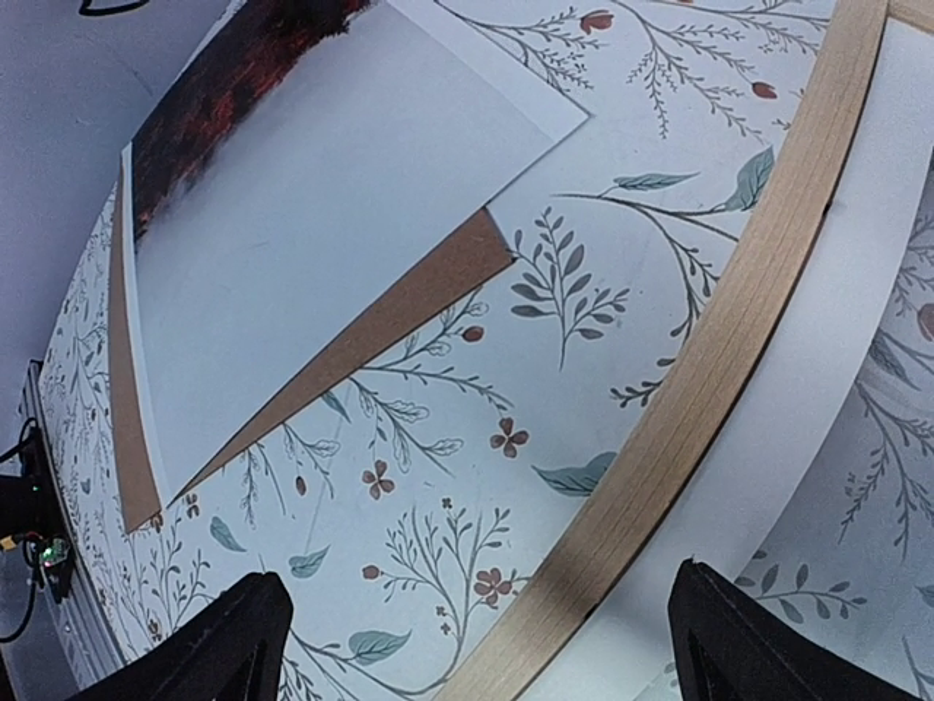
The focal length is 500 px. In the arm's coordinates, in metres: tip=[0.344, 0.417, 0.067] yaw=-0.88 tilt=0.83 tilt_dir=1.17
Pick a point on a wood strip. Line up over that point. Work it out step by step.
Wood strip: pixel (673, 437)
Where the gripper would land: (531, 576)
Offset right in the picture ≈ 0.039 m
Offset up in the picture ≈ 0.034 m
Picture right, in the arm's axes = (cos(yaw), sin(yaw)) = (cos(-0.88), sin(-0.88)) = (0.637, -0.771)
Picture up, in the arm's axes = (-sin(yaw), cos(yaw)) = (0.771, 0.637)
Move = offset right × picture right + offset up × picture up = 0.039 × (0.637, -0.771) + 0.034 × (0.771, 0.637) = (0.051, -0.008) m
Goal = tip + move = (0.344, 0.417) + (0.051, -0.008) = (0.395, 0.409) m
Distance to move = √(0.051² + (-0.008)²) = 0.052 m
Lined up already (within 0.02 m)? 0.052 ≥ 0.02, so no
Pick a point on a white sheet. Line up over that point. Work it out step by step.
White sheet: pixel (394, 130)
Where the gripper would land: (531, 576)
Offset right in the picture ≈ -0.063 m
Offset up in the picture ≈ 0.182 m
Picture right, in the arm's axes = (cos(yaw), sin(yaw)) = (cos(-0.88), sin(-0.88)) = (0.637, -0.771)
Picture up, in the arm's axes = (-sin(yaw), cos(yaw)) = (0.771, 0.637)
Move = offset right × picture right + offset up × picture up = -0.063 × (0.637, -0.771) + 0.182 × (0.771, 0.637) = (0.100, 0.165) m
Goal = tip + move = (0.344, 0.417) + (0.100, 0.165) = (0.444, 0.582) m
Distance to move = √(0.100² + 0.165²) = 0.193 m
Lined up already (within 0.02 m)? 0.193 ≥ 0.02, so no
